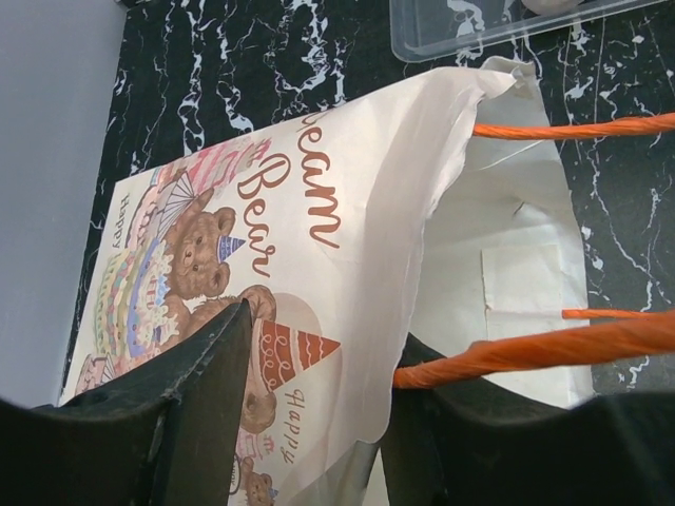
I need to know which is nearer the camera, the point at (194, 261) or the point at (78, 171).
point at (194, 261)
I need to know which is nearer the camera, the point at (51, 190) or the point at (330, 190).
point at (330, 190)
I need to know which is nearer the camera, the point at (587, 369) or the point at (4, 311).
point at (587, 369)
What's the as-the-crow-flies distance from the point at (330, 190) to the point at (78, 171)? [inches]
17.2
